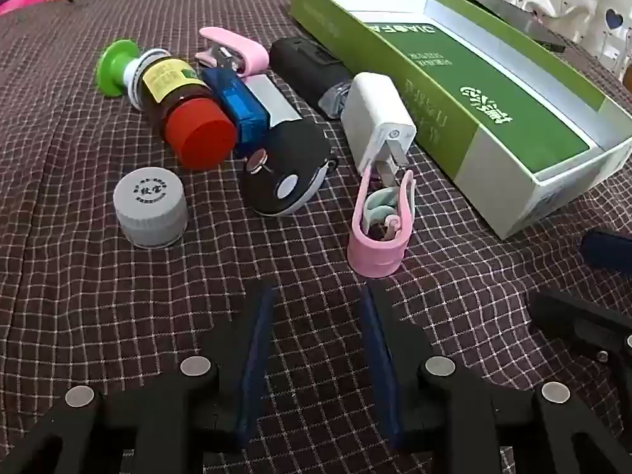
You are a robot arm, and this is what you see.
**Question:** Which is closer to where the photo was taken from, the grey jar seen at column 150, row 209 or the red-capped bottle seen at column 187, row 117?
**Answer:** It looks like the grey jar is nearer.

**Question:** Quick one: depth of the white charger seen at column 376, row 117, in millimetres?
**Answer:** Close to 157 millimetres.

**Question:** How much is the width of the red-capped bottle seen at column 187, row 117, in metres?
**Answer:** Roughly 0.028 metres.

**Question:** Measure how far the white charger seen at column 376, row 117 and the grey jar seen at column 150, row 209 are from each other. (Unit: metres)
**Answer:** I get 0.096 metres.

